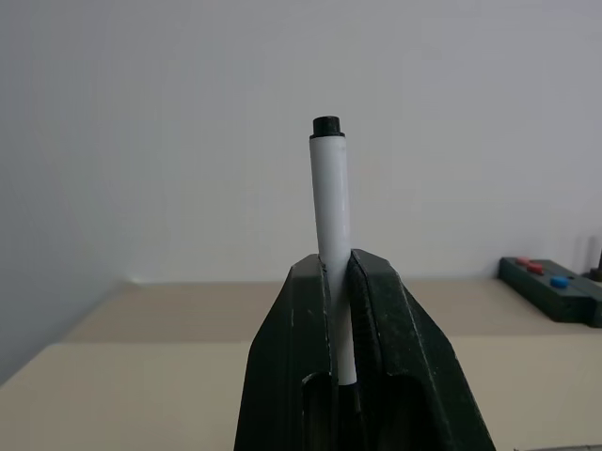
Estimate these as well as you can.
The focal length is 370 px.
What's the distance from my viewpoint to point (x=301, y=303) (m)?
Somewhere near 0.072 m.
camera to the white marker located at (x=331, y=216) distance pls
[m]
The white marker located at (x=331, y=216) sits about 0.092 m away.
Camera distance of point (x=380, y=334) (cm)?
Somewhere near 6.3 cm.
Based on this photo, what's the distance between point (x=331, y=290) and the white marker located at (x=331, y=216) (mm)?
That's roughly 18 mm.
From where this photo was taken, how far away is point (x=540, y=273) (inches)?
It's about 22.7 in away.
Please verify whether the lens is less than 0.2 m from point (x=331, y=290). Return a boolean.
True
